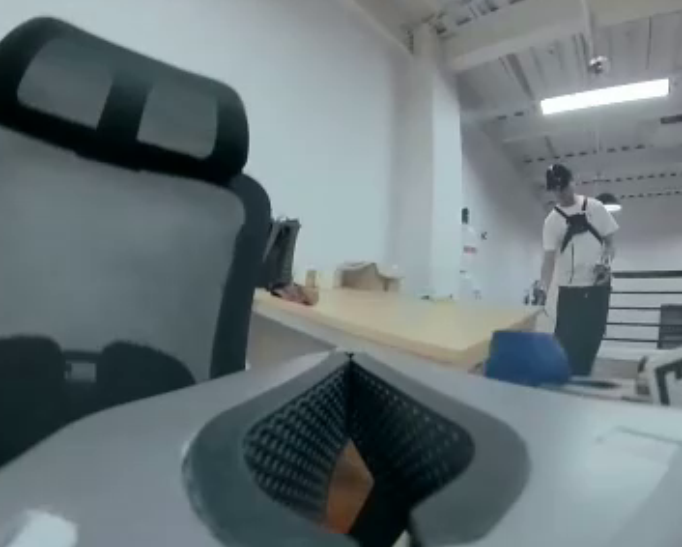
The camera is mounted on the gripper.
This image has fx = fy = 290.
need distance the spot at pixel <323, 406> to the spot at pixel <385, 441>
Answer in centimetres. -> About 2.4cm apart.
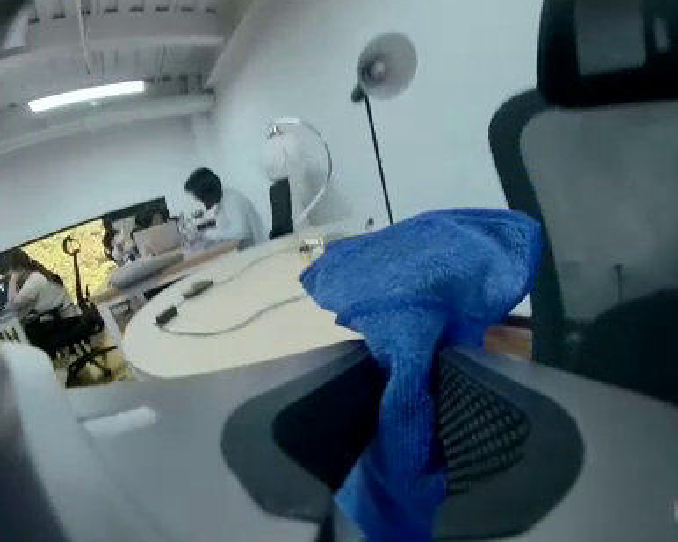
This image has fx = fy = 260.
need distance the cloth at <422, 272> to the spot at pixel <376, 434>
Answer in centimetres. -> About 6.9cm apart.
